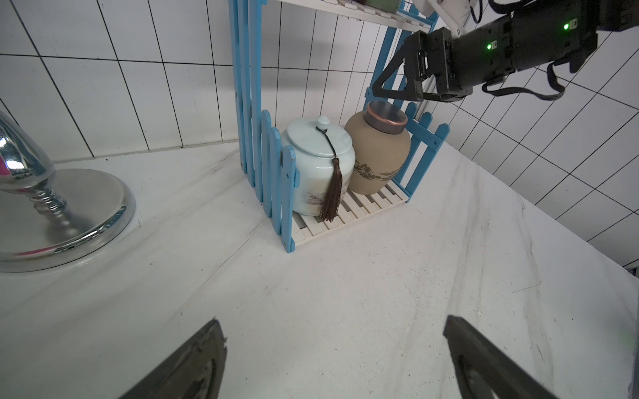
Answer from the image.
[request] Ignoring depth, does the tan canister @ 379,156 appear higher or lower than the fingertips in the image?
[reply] In the image, the tan canister @ 379,156 appears higher than the fingertips.
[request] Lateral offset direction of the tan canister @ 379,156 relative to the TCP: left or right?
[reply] Right, I think.
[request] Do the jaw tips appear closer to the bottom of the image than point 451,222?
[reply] Yes.
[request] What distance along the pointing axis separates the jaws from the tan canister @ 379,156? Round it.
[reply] That'd be 29 centimetres.
